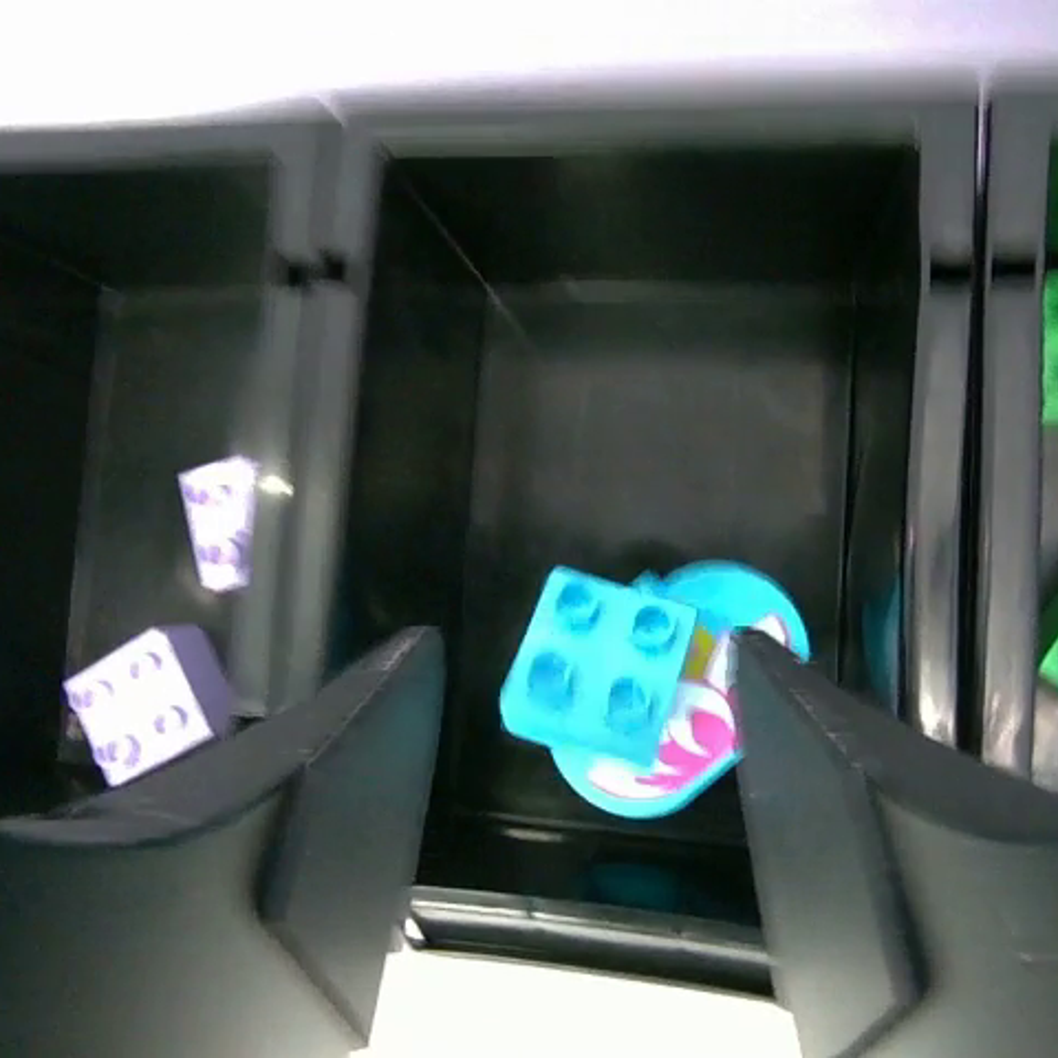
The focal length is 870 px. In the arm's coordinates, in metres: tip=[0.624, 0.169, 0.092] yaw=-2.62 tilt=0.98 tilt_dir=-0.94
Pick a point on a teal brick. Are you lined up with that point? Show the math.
Teal brick: at (600, 673)
Where the gripper would land if lowered straight down: (605, 644)
Error right in the picture: about -0.001 m
Error up in the picture: about -0.005 m
Picture right, in the arm's axes = (cos(yaw), sin(yaw)) = (cos(-2.62), sin(-2.62)) = (-0.867, -0.498)
Picture up, in the arm's axes = (-sin(yaw), cos(yaw)) = (0.498, -0.867)
Move = error right * picture right + error up * picture up = -0.001 * (-0.867, -0.498) + (-0.005) * (0.498, -0.867) = (-0.002, 0.005) m
Target = tip + move = (0.624, 0.169) + (-0.002, 0.005) = (0.622, 0.174) m
Length of the move = sqrt((-0.002)^2 + 0.005^2) = 0.005 m
Lined up (within 0.02 m)? 0.005 < 0.02, so yes
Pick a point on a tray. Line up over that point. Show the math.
Tray: at (948, 441)
Where the gripper would land if lowered straight down: (605, 644)
Error right in the picture: about 0.062 m
Error up in the picture: about 0.034 m
Picture right, in the arm's axes = (cos(yaw), sin(yaw)) = (cos(-2.62), sin(-2.62)) = (-0.867, -0.498)
Picture up, in the arm's axes = (-sin(yaw), cos(yaw)) = (0.498, -0.867)
Move = error right * picture right + error up * picture up = 0.062 * (-0.867, -0.498) + 0.034 * (0.498, -0.867) = (-0.037, -0.060) m
Target = tip + move = (0.624, 0.169) + (-0.037, -0.060) = (0.587, 0.109) m
Length of the move = sqrt((-0.037)^2 + (-0.060)^2) = 0.070 m
Lined up to begin with (within 0.02 m)? 0.070 >= 0.02, so no
